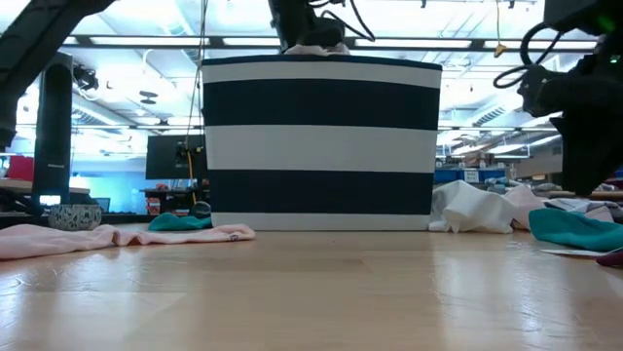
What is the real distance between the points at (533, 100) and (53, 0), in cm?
60.9
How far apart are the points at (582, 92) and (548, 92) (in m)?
0.027
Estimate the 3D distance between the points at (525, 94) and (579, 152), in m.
0.094
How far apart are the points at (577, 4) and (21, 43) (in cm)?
60.8
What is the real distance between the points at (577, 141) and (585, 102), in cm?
6.7
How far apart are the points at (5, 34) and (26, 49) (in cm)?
2.8
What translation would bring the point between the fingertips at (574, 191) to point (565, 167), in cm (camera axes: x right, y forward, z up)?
-2.3, -1.5, 2.7
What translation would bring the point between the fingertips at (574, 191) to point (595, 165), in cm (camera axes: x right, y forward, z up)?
-0.6, -3.2, 2.8
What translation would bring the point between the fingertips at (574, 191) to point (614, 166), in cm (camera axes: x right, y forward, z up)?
3.8, -0.7, 2.8
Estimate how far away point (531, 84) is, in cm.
36.6
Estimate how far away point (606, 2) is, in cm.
28.4
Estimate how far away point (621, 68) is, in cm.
31.5
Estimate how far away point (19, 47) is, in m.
0.389
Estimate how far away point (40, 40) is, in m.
0.402
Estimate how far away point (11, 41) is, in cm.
38.8
